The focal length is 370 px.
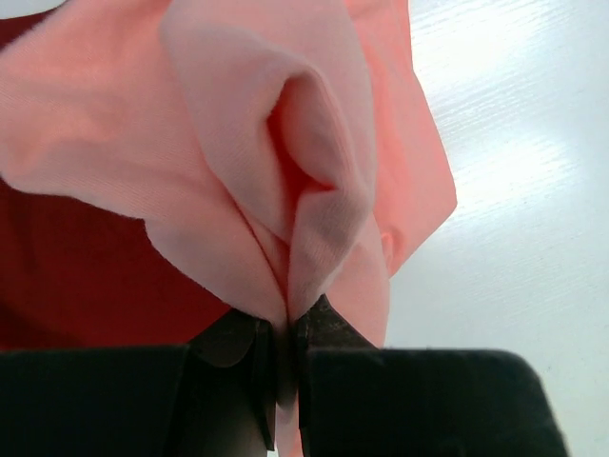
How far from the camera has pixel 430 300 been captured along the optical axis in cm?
31.5

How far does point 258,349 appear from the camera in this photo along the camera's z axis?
2.98 inches

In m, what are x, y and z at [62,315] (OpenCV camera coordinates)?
(-0.173, 0.058, 0.260)

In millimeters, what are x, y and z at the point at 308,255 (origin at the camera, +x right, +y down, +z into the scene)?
(0, 6, 102)

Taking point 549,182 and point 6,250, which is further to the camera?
point 549,182

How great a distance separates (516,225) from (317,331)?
275 mm

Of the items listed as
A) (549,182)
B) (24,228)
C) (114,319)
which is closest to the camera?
(24,228)

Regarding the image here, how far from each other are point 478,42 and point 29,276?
0.344 metres

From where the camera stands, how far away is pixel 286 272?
0.107 m

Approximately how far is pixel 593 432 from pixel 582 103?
33.6cm

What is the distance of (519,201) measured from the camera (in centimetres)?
29.4

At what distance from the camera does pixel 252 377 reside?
0.065 meters

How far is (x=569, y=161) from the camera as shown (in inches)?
11.28

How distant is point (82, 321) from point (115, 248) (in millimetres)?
61

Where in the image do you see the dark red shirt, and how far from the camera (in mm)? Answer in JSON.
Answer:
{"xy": [86, 276], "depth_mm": 254}

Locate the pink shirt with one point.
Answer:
(285, 190)

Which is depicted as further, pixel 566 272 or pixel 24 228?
pixel 566 272

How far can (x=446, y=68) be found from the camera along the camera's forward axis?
0.842ft

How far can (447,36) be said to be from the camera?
0.250 meters
